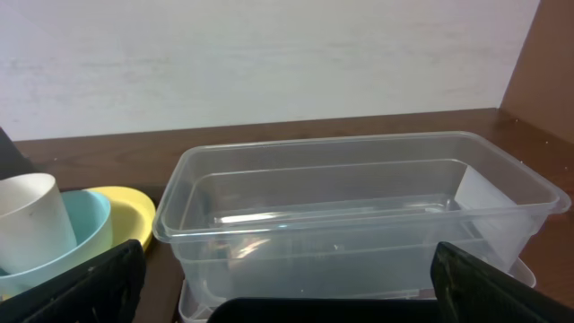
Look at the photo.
Looking at the white cup at (32, 220), you'd find the gripper off to the right in this shot.
the way the blue bowl at (90, 223) has to move sideways to be horizontally centred in the shot: right.
